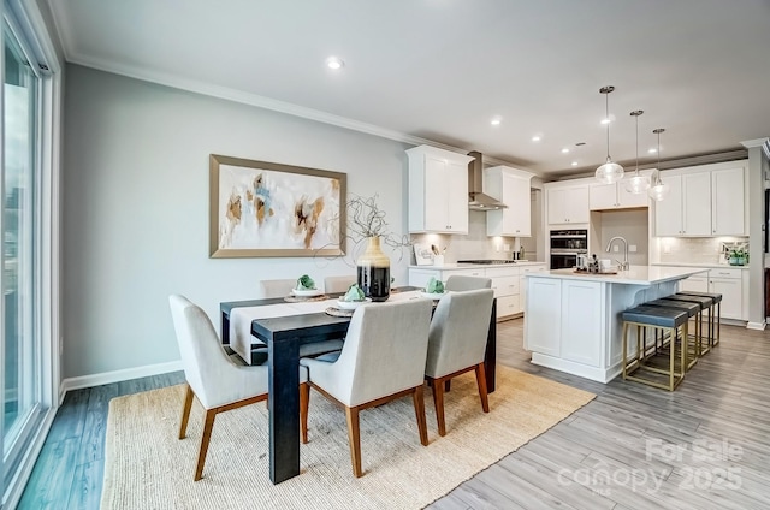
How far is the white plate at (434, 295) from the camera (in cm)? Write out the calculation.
Edge pixels: (420, 293), (445, 293)
Actual size: about 18.6 cm
Apparent size = 445 - 420 = 25 px
Focal length: about 370 px
Depth = focal length * actual size / apparent size = 370 * 18.6 / 25 = 275.3 cm
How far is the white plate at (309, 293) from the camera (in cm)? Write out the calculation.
Edge pixels: (290, 293), (324, 293)
Actual size: about 25.4 cm
Apparent size = 324 - 290 = 34 px
Depth = focal length * actual size / apparent size = 370 * 25.4 / 34 = 276.4 cm
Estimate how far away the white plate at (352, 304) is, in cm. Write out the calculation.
Edge pixels: (336, 301), (372, 302)
Actual size: about 21.6 cm
Apparent size = sqrt((372 - 336)^2 + (302 - 301)^2) = 36 px
Depth = focal length * actual size / apparent size = 370 * 21.6 / 36 = 222.0 cm
